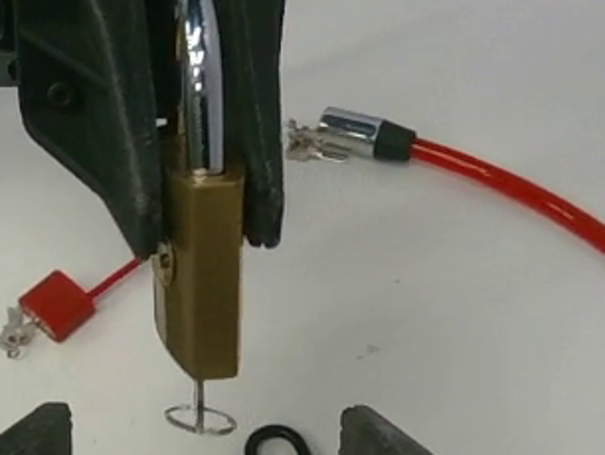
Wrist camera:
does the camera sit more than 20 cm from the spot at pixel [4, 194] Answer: yep
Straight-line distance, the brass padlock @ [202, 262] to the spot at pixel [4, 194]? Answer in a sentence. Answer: Going straight from the brass padlock @ [202, 262] to the spot at pixel [4, 194] covers 41.7 cm.
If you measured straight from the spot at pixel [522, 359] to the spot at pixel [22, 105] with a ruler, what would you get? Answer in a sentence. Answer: From the spot at pixel [522, 359] to the spot at pixel [22, 105] it is 30.7 cm.
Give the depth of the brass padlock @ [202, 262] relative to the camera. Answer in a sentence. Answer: The brass padlock @ [202, 262] appears at a camera distance of 13.7 cm.
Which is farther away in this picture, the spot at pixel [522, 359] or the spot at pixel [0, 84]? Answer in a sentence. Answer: Of the spot at pixel [522, 359] and the spot at pixel [0, 84], the one farther from the camera is the spot at pixel [522, 359].
